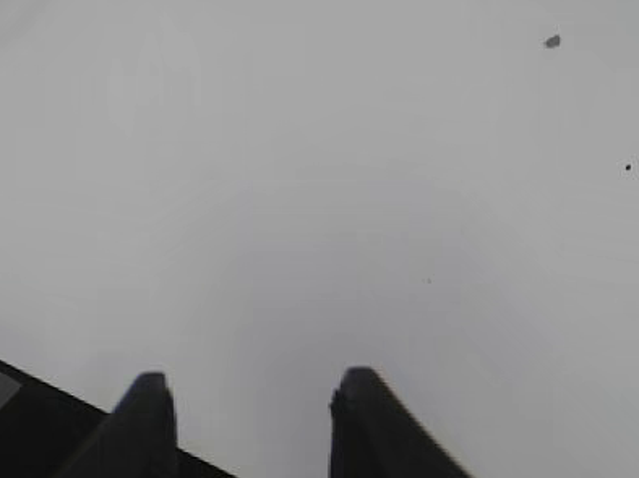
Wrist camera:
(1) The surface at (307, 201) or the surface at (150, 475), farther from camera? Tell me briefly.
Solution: The surface at (307, 201).
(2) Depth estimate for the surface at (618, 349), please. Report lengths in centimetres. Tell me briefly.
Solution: 35.5 cm, roughly.
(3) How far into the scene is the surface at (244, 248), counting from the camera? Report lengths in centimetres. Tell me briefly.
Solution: 37.2 cm.
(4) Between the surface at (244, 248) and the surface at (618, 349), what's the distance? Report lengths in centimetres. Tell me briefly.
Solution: Straight line: 16.9 cm.
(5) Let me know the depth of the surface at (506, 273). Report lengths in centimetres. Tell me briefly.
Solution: 36.1 cm, roughly.
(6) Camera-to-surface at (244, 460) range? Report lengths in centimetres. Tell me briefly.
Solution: 36.8 cm.
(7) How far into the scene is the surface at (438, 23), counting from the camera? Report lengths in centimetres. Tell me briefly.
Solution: 36.8 cm or so.
